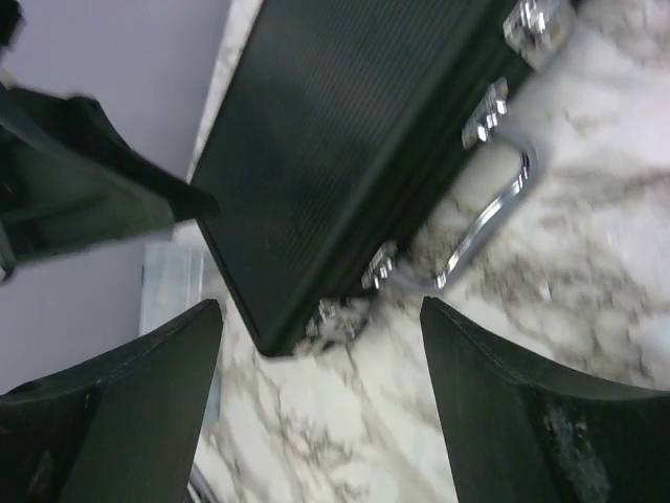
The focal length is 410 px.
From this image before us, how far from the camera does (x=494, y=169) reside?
23.6cm

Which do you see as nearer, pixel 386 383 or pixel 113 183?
pixel 113 183

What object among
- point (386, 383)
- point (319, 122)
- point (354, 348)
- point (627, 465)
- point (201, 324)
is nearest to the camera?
point (627, 465)

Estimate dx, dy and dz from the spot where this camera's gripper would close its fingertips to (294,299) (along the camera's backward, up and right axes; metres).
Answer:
(-0.111, -0.009, -0.021)

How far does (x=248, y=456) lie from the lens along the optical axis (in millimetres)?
398

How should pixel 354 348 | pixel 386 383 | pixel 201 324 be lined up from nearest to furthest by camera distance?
pixel 201 324 < pixel 386 383 < pixel 354 348

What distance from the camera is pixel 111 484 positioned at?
76 millimetres

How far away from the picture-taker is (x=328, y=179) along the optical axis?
24.5 cm

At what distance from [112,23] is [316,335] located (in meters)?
0.457

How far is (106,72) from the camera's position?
19.49 inches

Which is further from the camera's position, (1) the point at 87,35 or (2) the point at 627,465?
(1) the point at 87,35

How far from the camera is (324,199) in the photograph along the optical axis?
0.246 metres

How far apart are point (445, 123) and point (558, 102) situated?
6.3cm

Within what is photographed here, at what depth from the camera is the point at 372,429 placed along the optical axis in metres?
0.289

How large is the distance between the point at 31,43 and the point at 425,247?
0.485 metres

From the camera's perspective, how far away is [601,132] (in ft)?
0.651

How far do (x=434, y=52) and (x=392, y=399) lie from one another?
0.212m

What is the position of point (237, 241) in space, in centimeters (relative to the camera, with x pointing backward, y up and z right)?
(-31.5, 0.9, -7.7)

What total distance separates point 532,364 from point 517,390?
16 millimetres

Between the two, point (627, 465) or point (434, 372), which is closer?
point (627, 465)

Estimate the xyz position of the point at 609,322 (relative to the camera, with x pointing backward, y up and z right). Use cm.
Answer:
(-19.1, -3.2, 12.7)

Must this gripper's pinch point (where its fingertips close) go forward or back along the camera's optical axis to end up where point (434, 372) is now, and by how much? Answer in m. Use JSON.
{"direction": "back", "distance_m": 0.019}

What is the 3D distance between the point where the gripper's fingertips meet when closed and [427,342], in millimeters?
39

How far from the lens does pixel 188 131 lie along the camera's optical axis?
0.580 metres

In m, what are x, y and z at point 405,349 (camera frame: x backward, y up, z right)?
(-0.273, -0.064, 0.045)

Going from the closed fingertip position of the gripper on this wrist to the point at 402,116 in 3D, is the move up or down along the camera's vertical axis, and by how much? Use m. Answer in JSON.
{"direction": "up", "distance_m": 0.089}

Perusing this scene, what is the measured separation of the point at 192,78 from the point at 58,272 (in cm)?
32.4
